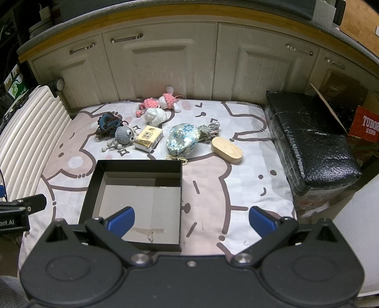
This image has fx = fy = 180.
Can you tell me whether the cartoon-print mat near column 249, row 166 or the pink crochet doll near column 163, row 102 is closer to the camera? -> The cartoon-print mat
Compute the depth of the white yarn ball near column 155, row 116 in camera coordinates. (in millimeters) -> Around 493 millimeters
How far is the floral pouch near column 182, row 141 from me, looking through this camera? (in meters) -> Around 0.431 meters
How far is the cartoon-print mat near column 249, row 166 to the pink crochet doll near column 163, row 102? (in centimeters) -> Around 33.0 centimeters
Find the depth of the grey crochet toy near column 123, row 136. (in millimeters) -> Around 449 millimeters
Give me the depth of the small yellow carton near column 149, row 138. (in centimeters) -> Around 45.5 centimeters
